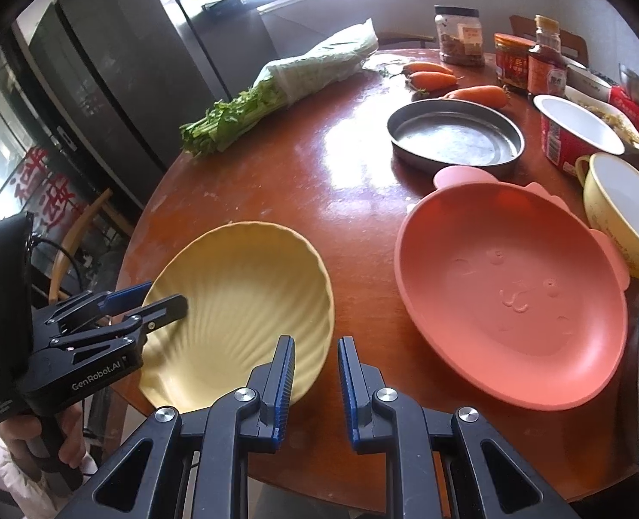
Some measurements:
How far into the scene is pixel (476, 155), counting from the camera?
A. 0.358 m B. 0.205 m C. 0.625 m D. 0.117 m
B. 0.205 m

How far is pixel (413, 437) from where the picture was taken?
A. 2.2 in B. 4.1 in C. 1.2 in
A. 2.2 in

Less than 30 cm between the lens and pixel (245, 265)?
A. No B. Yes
B. Yes

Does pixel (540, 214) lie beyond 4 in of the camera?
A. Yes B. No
A. Yes

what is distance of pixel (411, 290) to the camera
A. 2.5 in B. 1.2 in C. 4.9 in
C. 4.9 in

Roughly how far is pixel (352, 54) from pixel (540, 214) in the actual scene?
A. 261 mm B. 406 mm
B. 406 mm

